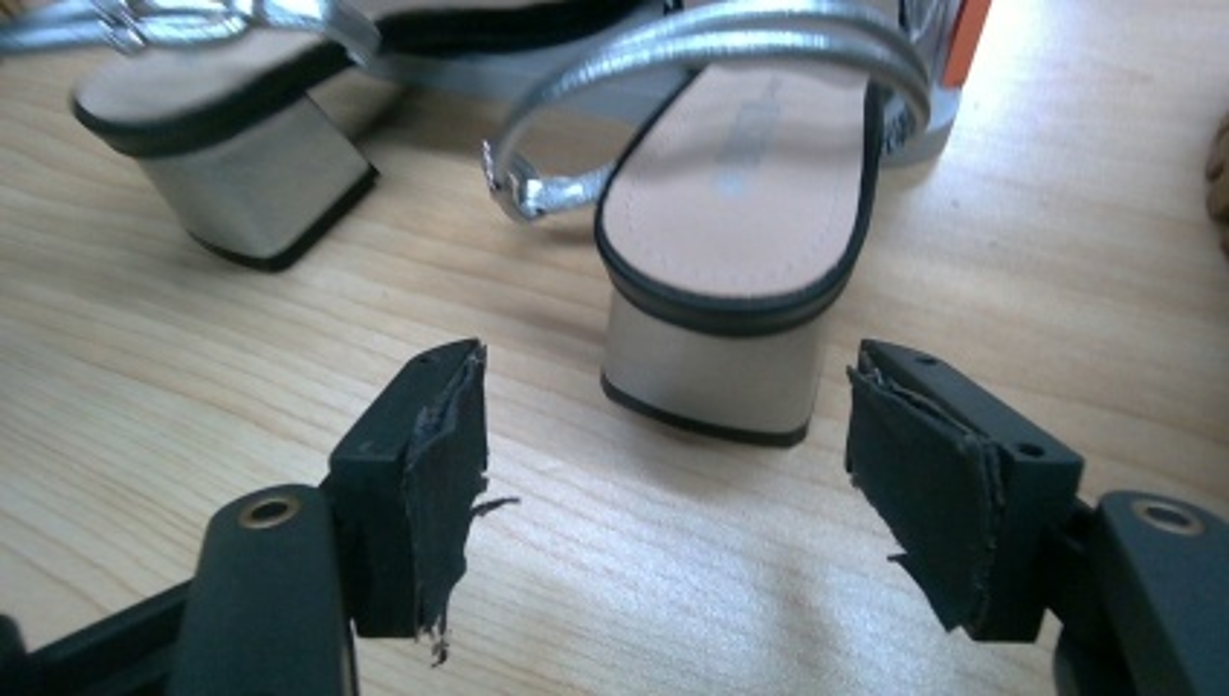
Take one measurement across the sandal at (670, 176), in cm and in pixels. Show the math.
True span ≈ 7.8 cm
Opposite edges: (512, 114), (860, 252)
Apparent span = √((860 - 512)² + (252 - 114)²) = 374 px
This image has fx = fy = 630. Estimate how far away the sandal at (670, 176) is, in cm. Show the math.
Depth = focal length × true span / apparent span = 630 × 7.8 / 374 = 13.1 cm
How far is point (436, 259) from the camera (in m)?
0.19
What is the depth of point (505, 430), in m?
0.16
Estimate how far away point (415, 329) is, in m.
0.18
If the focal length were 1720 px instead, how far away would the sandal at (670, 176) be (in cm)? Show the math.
Depth = focal length × true span / apparent span = 1720 × 7.8 / 374 = 35.9 cm
